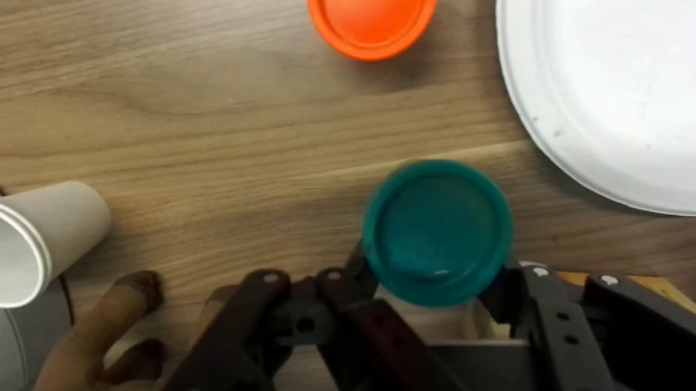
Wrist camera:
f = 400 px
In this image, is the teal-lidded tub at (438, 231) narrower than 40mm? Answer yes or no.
No

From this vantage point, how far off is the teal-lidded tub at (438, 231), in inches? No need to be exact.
6in

